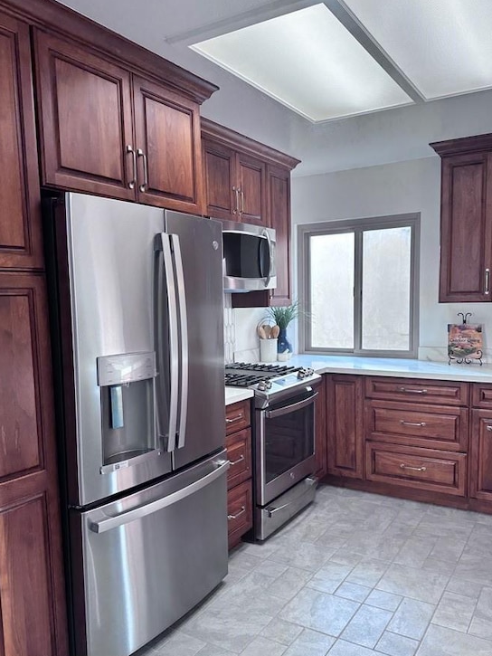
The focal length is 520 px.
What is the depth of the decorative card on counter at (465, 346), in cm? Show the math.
Endpoints: (465, 323), (465, 363)
Physical span: about 29.8 cm
Apparent span = 363 - 323 = 40 px
Depth = focal length * physical span / apparent span = 520 * 29.8 / 40 = 387.4 cm
